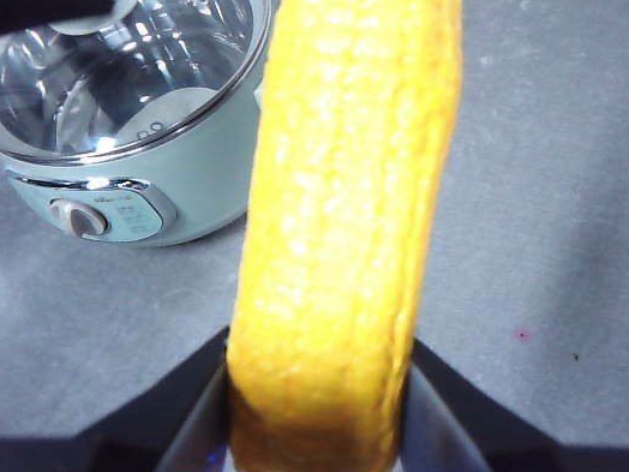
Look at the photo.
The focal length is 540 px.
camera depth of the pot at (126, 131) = 52 centimeters.
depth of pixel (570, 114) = 47 centimeters.
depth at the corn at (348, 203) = 11 centimeters.
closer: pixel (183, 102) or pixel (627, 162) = Pixel (627, 162).
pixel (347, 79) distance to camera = 11 centimeters.
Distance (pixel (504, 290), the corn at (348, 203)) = 33 centimeters.
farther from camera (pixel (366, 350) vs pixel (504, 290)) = Pixel (504, 290).
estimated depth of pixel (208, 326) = 43 centimeters.
